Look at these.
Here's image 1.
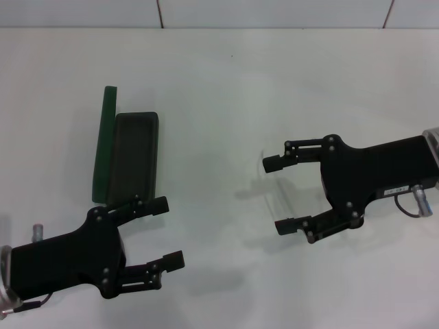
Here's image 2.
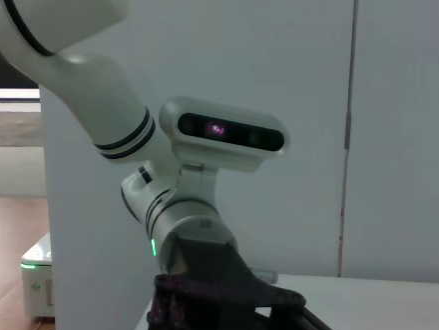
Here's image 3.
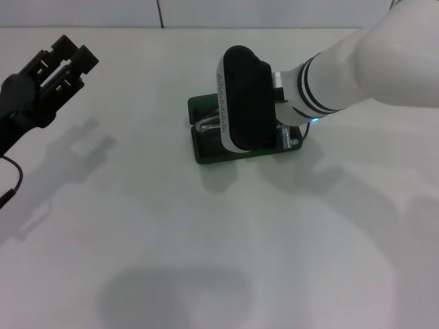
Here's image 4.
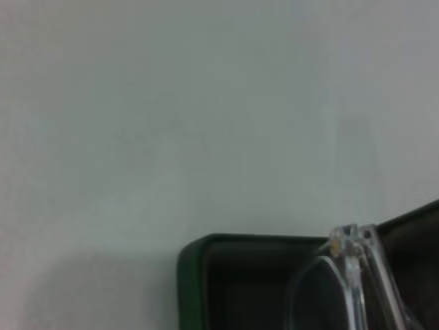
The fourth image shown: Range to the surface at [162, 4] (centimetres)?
Roughly 25.6 centimetres
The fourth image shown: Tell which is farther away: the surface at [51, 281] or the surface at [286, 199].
The surface at [286, 199]
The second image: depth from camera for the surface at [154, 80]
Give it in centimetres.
Roughly 76.6 centimetres
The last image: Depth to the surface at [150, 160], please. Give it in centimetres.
Roughly 23.1 centimetres
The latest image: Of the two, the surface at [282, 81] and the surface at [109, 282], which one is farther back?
The surface at [282, 81]
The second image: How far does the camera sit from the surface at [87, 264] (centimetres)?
Roughly 84.2 centimetres
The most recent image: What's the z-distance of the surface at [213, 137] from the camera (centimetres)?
Roughly 24.9 centimetres
